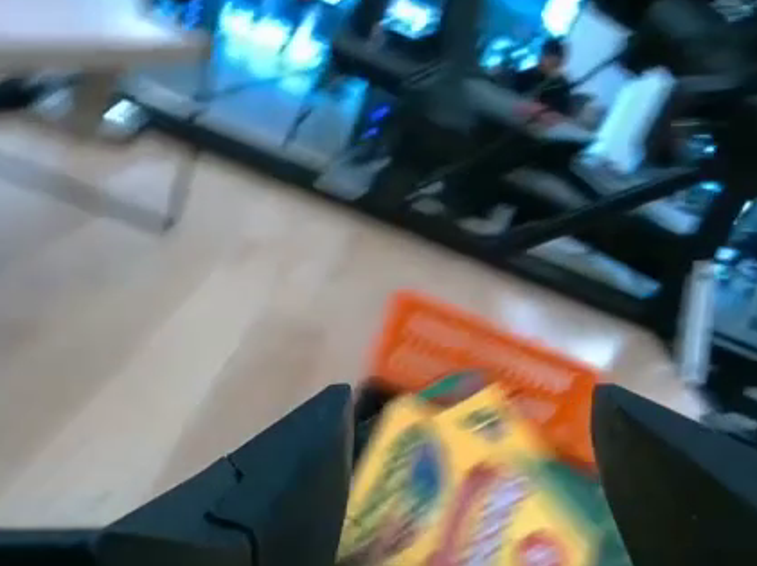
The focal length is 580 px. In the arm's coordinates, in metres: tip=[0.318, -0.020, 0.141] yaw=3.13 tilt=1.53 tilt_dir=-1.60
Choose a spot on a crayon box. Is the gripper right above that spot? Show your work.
Crayon box: at (466, 502)
Where the gripper would land: below the image
Gap right in the image ≈ 0.049 m
Gap up in the image ≈ 0.093 m
Image right, in the arm's axes = (cos(yaw), sin(yaw)) = (cos(3.13), sin(3.13)) = (-1.000, 0.012)
Image up, in the arm's axes = (-sin(yaw), cos(yaw)) = (-0.012, -1.000)
Move = gap right × image right + gap up × image up = 0.049 × (-1.000, 0.012) + 0.093 × (-0.012, -1.000) = (-0.050, -0.092) m
New position = tip + move = (0.318, -0.020) + (-0.050, -0.092) = (0.268, -0.112) m
Length of the move = √((-0.050)² + (-0.092)²) = 0.105 m
Lined up (within 0.02 m)? 0.105 ≥ 0.02, so no
